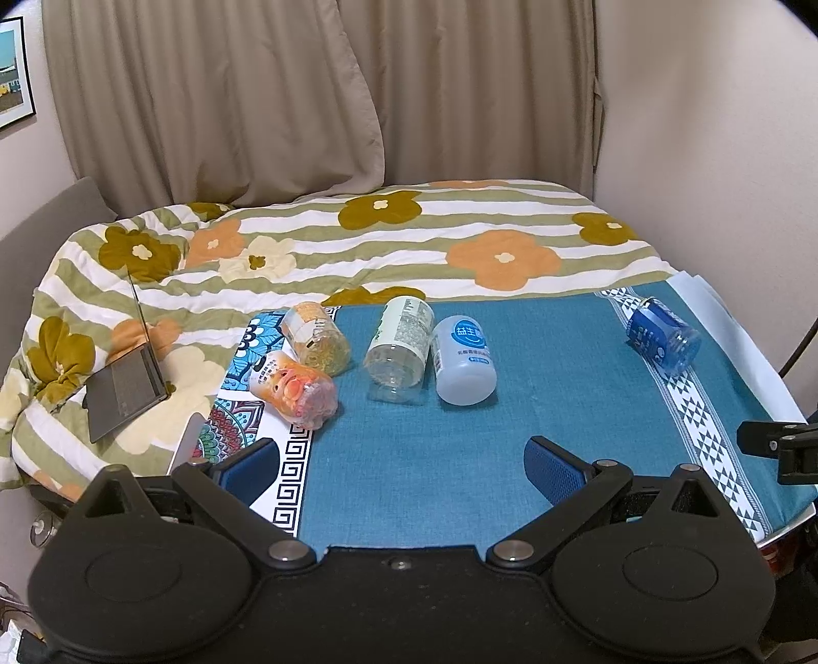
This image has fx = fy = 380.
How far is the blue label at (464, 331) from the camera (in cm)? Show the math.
Physical span ≈ 3.3 cm
Endpoints: (453, 328), (484, 338)
Span in pixels = √((484 − 453)² + (338 − 328)²) = 33 px
Distance = focal length × physical span / span in pixels = 380 × 3.3 / 33 = 38.0 cm
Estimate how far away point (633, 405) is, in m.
0.360
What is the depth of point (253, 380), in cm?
37.4
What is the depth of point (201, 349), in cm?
79.0
